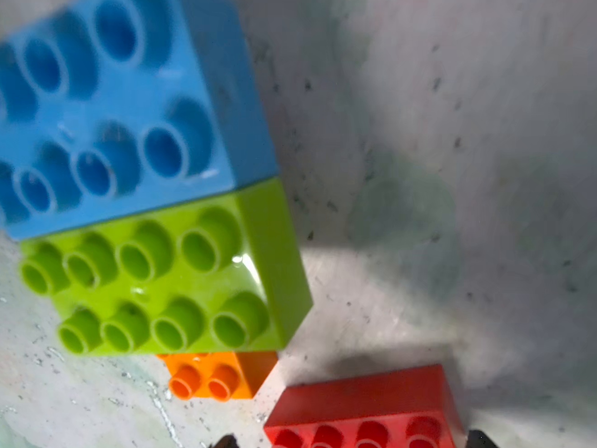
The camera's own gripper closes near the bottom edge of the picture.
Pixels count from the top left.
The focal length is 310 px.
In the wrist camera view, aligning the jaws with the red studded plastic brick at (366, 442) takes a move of 0.6 cm right and 0.4 cm up.
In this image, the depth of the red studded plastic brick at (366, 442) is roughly 9.2 cm.
